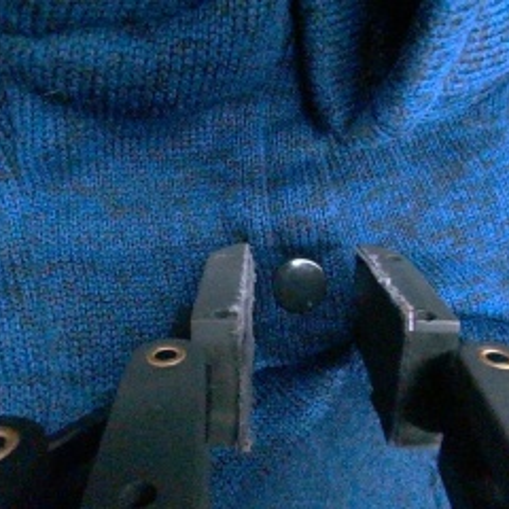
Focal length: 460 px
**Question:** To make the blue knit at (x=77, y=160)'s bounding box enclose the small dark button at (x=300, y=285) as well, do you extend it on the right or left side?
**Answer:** Right

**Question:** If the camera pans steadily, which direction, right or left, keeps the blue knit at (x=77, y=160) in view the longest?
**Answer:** Left

